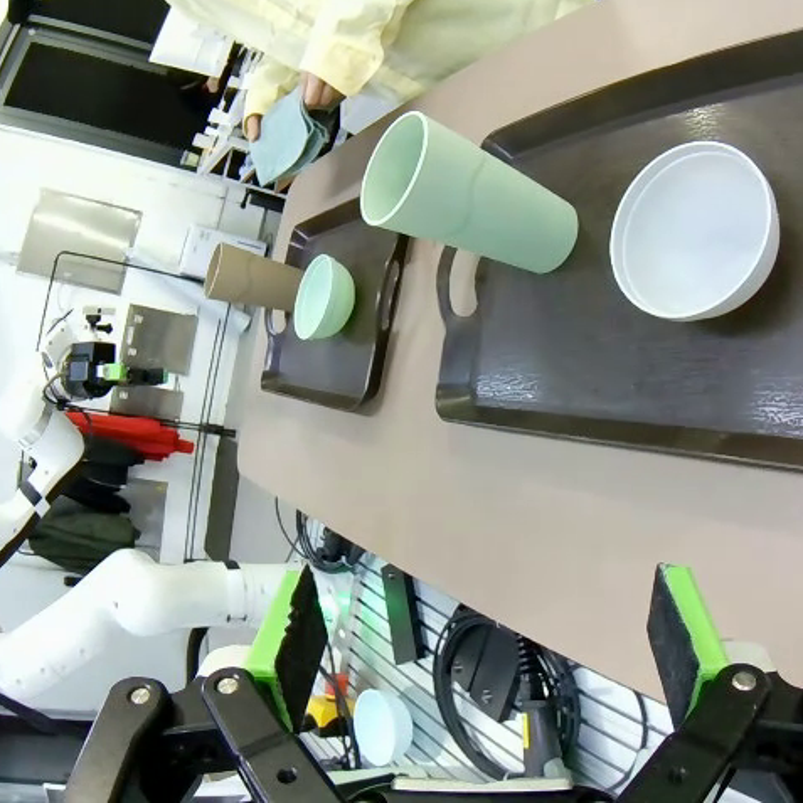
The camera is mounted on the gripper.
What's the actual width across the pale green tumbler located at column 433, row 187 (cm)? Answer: 7.1 cm
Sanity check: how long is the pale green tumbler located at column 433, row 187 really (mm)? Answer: 174 mm
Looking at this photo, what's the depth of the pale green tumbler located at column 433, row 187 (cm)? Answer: 38.6 cm
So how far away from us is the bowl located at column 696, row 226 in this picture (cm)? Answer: 38.1 cm
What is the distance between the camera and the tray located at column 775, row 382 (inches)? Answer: 13.2 in
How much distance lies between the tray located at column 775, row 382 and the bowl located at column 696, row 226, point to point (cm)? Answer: 12.0 cm
